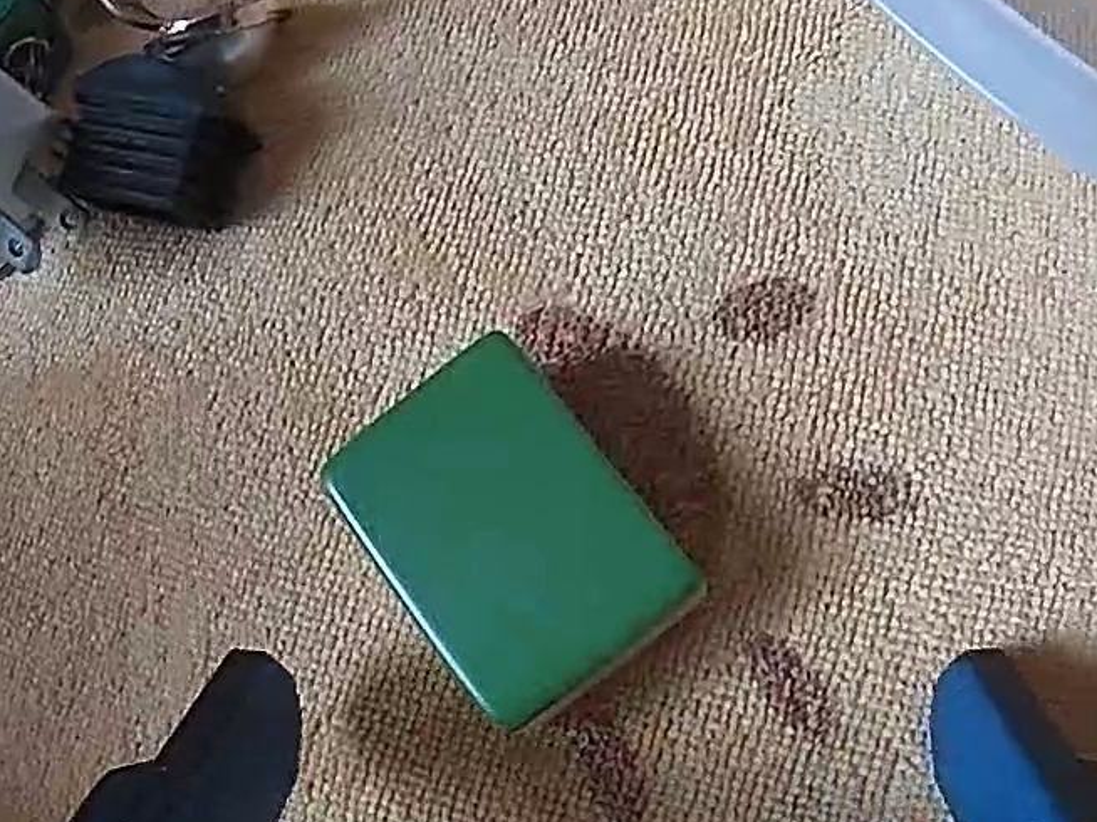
I'm about to grab the green block at (480,497). How wide is it?
A: 1.0 cm B: 5.2 cm C: 1.7 cm D: 3.0 cm

D: 3.0 cm

Please tell me how long the green block at (480,497) is.
A: 2.5 cm B: 4.2 cm

B: 4.2 cm

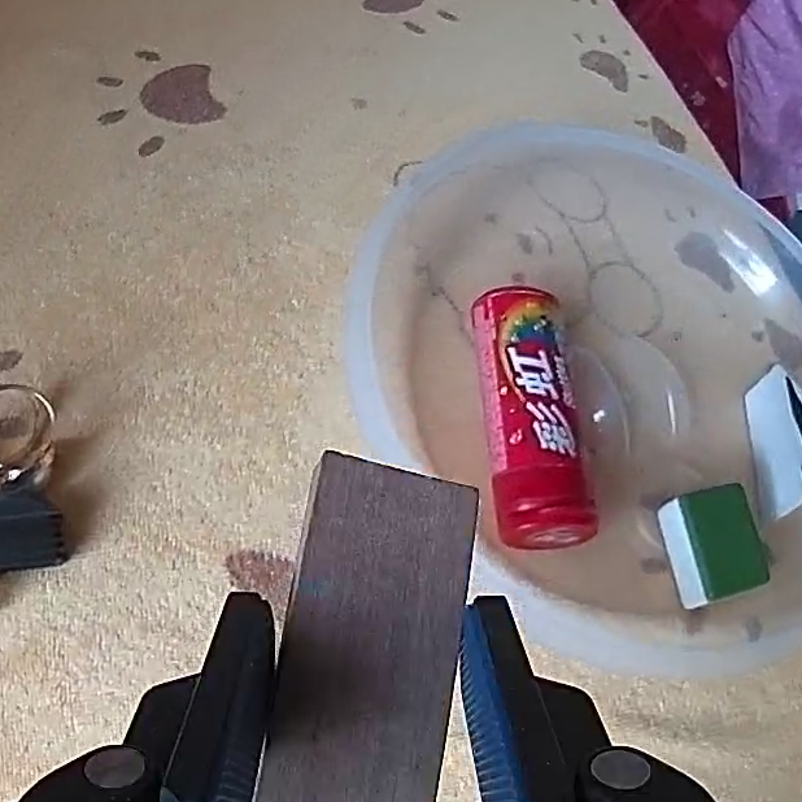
I'm about to grab the red candy tube. How wide is it?
A: 3.1 cm B: 5.5 cm

A: 3.1 cm

Please tell me how long the red candy tube is.
A: 13.0 cm B: 4.7 cm C: 6.6 cm D: 9.3 cm

D: 9.3 cm

